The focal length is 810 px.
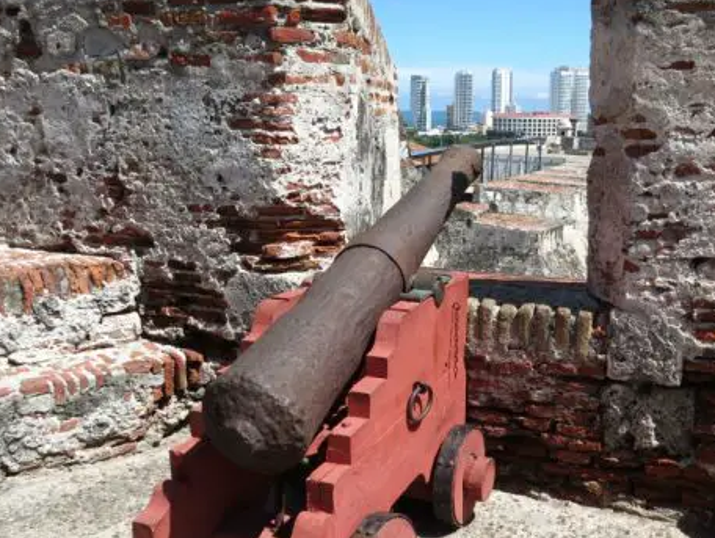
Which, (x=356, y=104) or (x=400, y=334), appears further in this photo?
(x=356, y=104)

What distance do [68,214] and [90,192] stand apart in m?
0.20

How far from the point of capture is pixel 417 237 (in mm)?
3281

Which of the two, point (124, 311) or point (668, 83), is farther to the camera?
point (124, 311)

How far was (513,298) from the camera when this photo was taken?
397 cm

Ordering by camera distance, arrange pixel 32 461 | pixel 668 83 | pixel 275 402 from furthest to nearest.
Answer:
1. pixel 32 461
2. pixel 668 83
3. pixel 275 402

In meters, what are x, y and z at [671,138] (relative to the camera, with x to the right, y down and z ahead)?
(1.31, -0.54, 3.29)

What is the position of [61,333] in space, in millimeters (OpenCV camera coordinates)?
(-1502, 329, 4283)

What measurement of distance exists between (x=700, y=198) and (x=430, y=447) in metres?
1.53

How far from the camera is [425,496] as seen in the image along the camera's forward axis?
334 centimetres

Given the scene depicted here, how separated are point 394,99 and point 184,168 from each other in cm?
187

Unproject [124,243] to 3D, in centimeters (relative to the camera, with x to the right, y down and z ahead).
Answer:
(-126, -14, 453)

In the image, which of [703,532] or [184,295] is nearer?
[703,532]

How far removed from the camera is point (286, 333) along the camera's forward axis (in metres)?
2.71

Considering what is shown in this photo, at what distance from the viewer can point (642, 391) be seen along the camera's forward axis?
3557mm

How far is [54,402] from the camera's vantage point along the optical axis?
13.1ft

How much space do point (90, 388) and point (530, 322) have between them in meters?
2.18

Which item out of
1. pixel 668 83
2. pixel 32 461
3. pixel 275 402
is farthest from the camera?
pixel 32 461

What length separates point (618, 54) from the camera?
343 cm

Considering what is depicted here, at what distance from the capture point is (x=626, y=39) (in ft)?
11.0

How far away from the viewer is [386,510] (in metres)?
2.86

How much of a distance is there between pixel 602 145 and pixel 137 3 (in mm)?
2421

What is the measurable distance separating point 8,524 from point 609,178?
3.01 meters
